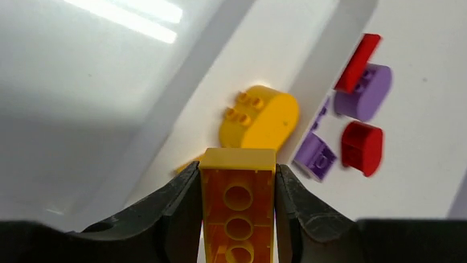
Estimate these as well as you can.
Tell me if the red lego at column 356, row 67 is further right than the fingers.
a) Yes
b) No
a
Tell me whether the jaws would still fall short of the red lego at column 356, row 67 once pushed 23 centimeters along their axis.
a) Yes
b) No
b
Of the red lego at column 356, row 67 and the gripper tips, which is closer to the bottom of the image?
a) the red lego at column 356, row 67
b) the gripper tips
b
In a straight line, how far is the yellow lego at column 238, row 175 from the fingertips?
2.0 centimeters
